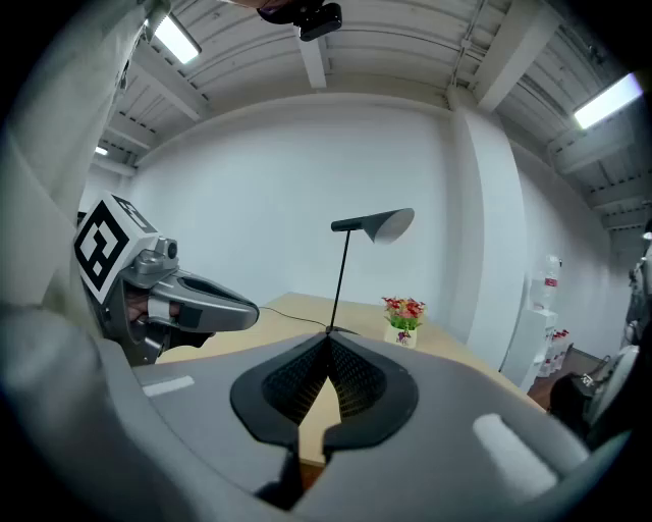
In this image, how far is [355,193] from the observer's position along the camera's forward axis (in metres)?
1.107

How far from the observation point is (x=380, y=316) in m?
0.828

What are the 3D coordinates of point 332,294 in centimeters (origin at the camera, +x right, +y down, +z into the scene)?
(3.9, 27.1, 111.9)

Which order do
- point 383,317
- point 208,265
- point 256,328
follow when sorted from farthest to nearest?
point 208,265, point 383,317, point 256,328

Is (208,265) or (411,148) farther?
(208,265)

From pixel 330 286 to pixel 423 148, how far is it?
140.6 cm

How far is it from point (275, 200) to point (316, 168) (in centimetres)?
42.7

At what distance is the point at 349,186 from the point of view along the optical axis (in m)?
1.113

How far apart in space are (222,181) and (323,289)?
1458 millimetres

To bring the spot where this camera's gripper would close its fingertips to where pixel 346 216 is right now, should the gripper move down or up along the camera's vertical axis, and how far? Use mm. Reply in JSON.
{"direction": "up", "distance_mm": 358}

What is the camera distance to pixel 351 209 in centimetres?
110.9

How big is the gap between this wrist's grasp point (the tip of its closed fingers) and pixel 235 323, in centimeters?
8.5

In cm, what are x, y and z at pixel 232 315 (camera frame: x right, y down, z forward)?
(-8.8, 5.4, 12.5)

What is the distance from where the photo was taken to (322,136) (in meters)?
1.150

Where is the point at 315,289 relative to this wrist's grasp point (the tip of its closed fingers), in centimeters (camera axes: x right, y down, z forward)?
(-8.4, 18.4, 103.3)

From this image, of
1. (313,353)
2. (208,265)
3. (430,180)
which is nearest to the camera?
(313,353)

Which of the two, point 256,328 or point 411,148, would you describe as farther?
point 411,148

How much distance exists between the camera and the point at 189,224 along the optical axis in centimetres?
136.1

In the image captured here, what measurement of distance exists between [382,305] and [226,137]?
7.732 feet

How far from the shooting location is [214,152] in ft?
4.366

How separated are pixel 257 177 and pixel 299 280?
99.9 cm

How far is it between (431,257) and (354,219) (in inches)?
33.40

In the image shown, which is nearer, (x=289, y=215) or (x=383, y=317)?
(x=383, y=317)

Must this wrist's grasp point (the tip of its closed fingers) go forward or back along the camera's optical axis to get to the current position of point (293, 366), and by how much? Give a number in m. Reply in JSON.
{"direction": "back", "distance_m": 0.043}

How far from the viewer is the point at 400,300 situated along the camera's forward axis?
1.884 ft

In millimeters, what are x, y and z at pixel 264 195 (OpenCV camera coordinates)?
(-544, -539, 1218)

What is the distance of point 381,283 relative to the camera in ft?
3.501
